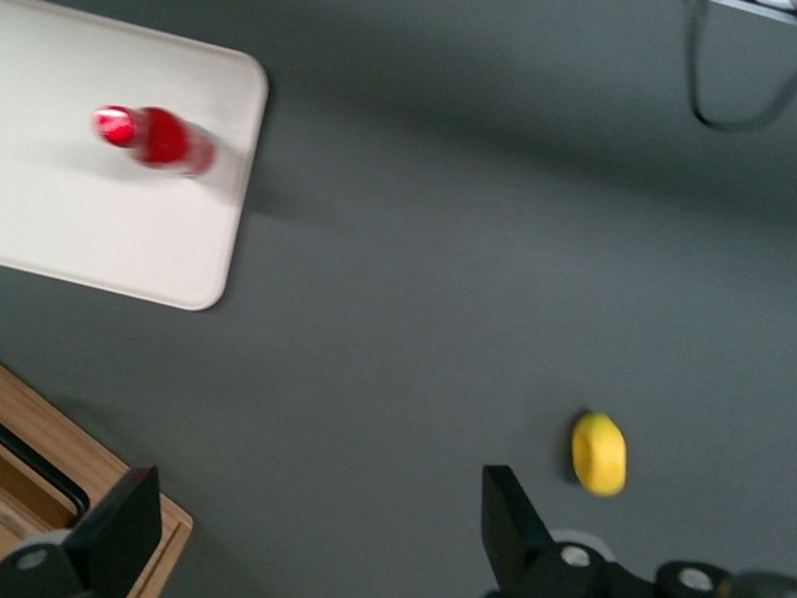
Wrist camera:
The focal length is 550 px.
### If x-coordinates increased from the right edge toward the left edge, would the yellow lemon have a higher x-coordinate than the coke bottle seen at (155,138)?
no

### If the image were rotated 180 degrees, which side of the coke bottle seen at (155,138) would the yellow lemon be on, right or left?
left

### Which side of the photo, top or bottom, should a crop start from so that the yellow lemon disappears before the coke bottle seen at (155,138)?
bottom

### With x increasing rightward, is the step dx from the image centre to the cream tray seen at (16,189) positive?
no

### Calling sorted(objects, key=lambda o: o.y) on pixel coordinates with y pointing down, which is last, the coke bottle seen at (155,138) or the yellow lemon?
the yellow lemon

